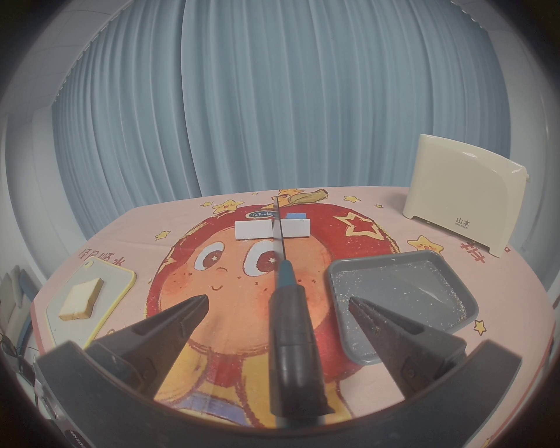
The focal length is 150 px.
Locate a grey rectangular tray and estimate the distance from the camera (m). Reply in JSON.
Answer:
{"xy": [403, 291], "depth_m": 0.116}

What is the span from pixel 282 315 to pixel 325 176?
908 millimetres

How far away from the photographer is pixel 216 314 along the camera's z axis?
12.7 cm

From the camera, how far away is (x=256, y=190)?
3.198 ft

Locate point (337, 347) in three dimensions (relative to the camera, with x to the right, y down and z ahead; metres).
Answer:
(0.044, 0.096, 0.093)

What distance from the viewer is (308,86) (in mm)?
632

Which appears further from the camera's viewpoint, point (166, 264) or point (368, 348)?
point (166, 264)

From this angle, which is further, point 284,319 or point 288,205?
point 288,205

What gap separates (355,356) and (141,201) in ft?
5.327

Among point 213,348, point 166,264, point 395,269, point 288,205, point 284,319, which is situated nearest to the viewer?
point 284,319

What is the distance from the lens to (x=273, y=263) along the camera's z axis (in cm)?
18.5

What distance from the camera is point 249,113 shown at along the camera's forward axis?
72.3 cm

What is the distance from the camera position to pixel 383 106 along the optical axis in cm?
64.6

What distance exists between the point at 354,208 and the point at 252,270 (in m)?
0.237

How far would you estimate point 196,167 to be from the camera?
0.843m

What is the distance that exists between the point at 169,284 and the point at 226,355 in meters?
0.122

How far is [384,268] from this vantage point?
14.5cm

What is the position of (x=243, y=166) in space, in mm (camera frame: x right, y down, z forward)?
(-233, -364, 910)

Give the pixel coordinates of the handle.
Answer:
(291,349)
